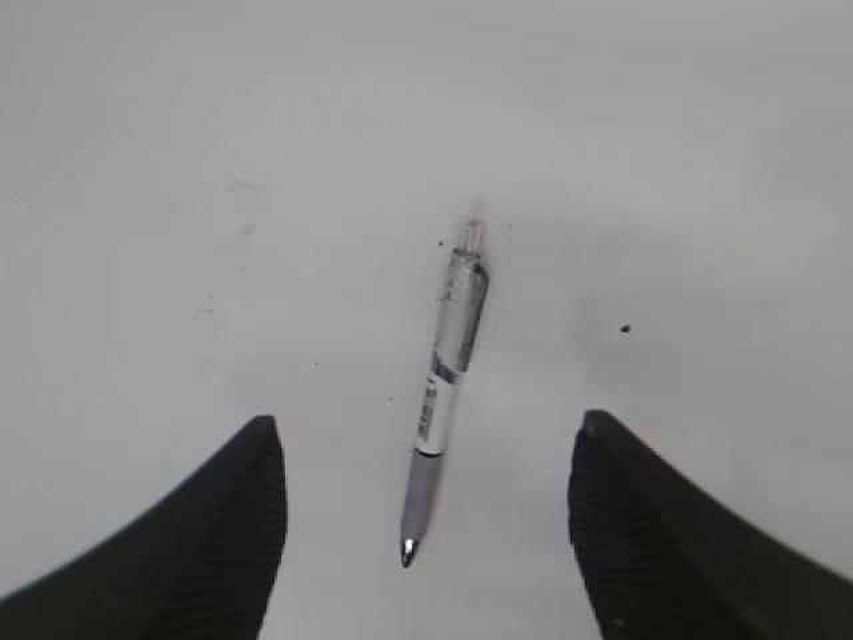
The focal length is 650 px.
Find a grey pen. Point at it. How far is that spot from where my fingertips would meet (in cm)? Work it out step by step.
Where the fingertips would meet: pixel (423, 431), depth ≈ 12.1 cm
Grey pen: pixel (467, 290), depth ≈ 24.6 cm
Forward = object depth - fingertip depth = 24.6 - 12.1 = 12.5 cm
Right of the fingertips ≈ 1.5 cm
Down from the fingertips ≈ -2.7 cm
Distance = sqrt(forward^2 + right^2 + down^2) = sqrt(12.5^2 + 1.5^2 + (-2.7)^2) = 12.9 cm
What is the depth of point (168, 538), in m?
0.08
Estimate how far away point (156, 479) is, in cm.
30.2
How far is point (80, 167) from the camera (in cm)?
27.5
